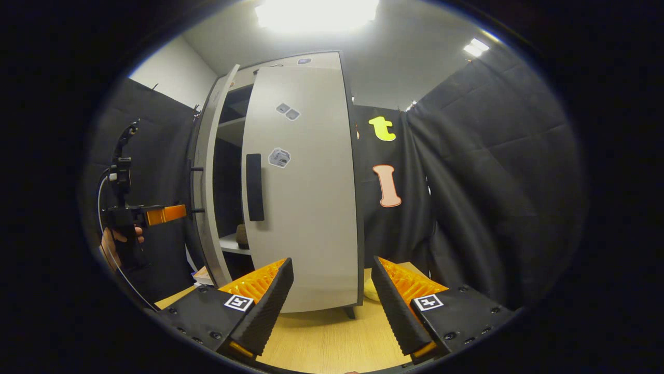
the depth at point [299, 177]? 0.302 m
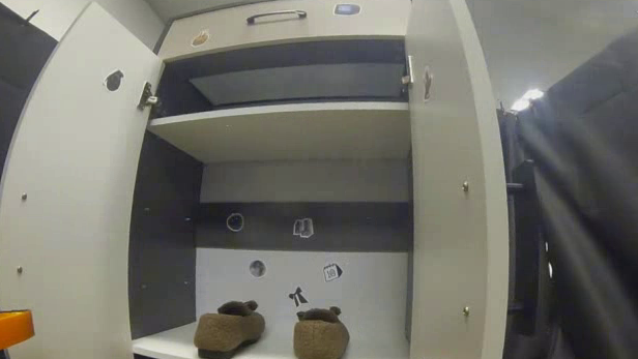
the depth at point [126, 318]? 0.432 m
